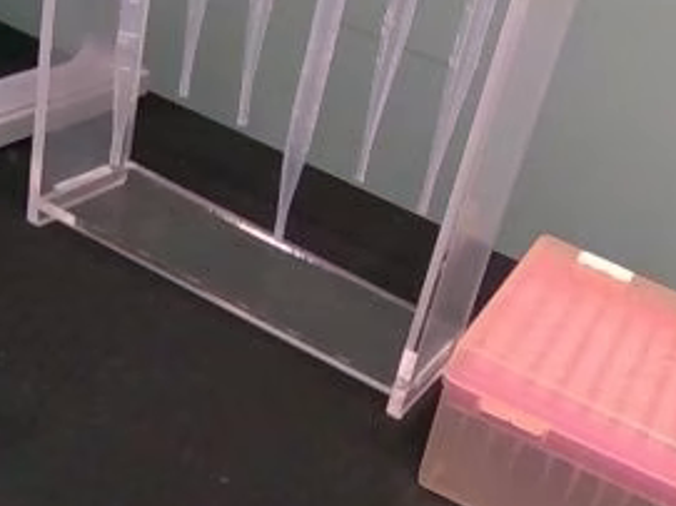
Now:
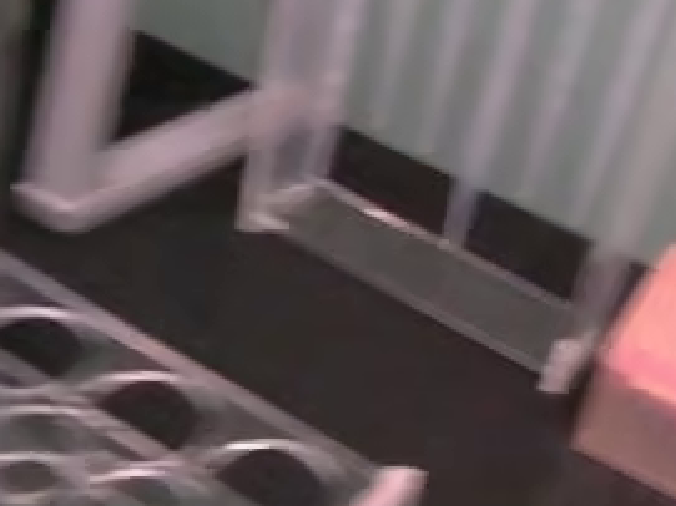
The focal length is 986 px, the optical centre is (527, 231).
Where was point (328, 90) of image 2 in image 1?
[123, 50]
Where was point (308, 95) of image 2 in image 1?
[100, 57]
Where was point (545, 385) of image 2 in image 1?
[392, 408]
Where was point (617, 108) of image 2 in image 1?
[465, 68]
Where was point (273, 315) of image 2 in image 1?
[41, 327]
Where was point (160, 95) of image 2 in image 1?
out of view
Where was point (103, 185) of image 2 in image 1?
out of view
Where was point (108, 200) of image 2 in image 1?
out of view
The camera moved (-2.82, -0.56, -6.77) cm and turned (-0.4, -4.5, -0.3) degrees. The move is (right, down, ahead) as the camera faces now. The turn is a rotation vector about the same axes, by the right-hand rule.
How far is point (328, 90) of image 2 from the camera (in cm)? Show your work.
Match in image 1: (123, 50)
Lens distortion: small
With the camera's turn undone = (123, 50) rotated by (0.4, 4.5, 0.3) degrees = (211, 46)
Shift in x = 211 - 328 = -117 px
Pixels from centre = 211 - 527 = -316 px
Depth = (focal length · move right - pixels from centre · move ahead) / shift = (986 · (-2.82) - (-316) · (-6.77)) / (-117) = (-2780.52 - 2139.32) / (-117) = -4919.84 / (-117) = 42.0 cm
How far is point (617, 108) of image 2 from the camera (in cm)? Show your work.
Match in image 1: (465, 68)
Lens distortion: small
With the camera's turn undone = (465, 68) rotated by (0.4, 4.5, 0.3) degrees = (543, 61)
Shift in x = 543 - 617 = -74 px
Pixels from centre = 543 - 527 = 16 px
Depth = (focal length · move right - pixels from centre · move ahead) / shift = (986 · (-2.82) - 16 · (-6.77)) / (-74) = (-2780.52 - (-108.32)) / (-74) = -2672.2 / (-74) = 36.1 cm
